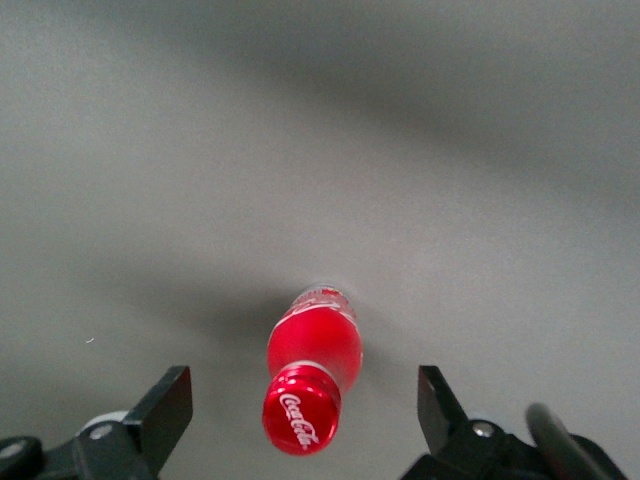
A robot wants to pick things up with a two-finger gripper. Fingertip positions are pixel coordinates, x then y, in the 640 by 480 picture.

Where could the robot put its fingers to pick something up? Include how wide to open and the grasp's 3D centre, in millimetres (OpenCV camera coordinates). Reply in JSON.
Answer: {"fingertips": [[220, 360], [394, 365]], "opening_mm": 69, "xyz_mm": [-7, 48, 151]}

